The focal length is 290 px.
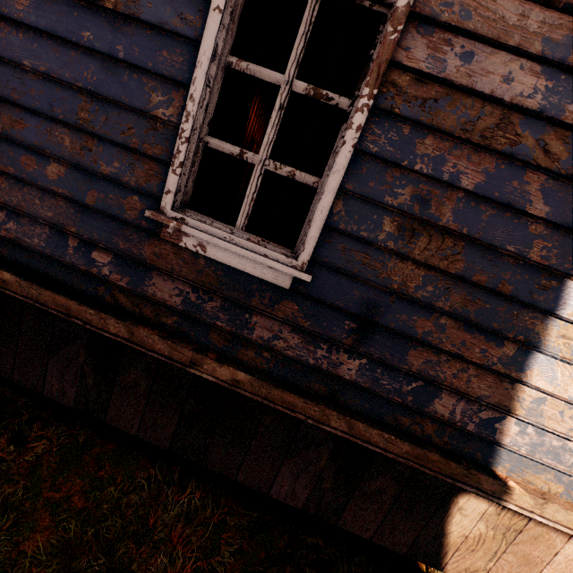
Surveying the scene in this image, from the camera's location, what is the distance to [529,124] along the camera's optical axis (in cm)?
142

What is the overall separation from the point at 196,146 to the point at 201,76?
13.5 inches

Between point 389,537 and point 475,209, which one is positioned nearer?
point 475,209

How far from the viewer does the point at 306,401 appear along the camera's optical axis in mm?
1793

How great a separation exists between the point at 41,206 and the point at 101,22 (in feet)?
3.72

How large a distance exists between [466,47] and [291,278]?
1.43 metres

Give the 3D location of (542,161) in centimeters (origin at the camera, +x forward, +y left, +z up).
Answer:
(143, -128, 63)

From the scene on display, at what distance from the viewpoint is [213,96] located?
1618 mm

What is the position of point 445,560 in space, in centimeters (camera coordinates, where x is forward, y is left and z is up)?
(216, -120, -207)

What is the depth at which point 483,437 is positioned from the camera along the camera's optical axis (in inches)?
70.2

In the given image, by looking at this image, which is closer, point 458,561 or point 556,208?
point 556,208

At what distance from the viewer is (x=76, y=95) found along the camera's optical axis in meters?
1.69

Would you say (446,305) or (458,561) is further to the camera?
(458,561)

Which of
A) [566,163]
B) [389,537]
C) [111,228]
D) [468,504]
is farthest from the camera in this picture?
[389,537]

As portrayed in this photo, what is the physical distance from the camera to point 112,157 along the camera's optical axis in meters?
1.74

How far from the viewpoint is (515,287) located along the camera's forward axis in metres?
1.58

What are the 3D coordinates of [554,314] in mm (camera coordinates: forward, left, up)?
(1579, -1478, -155)

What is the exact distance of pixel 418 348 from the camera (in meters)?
1.74

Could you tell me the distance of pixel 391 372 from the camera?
179cm

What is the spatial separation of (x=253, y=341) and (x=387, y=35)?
70.1 inches

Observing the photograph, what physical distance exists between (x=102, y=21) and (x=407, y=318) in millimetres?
2400

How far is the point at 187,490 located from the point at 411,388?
1.81 m

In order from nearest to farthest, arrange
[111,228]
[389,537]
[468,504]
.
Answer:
[111,228]
[468,504]
[389,537]
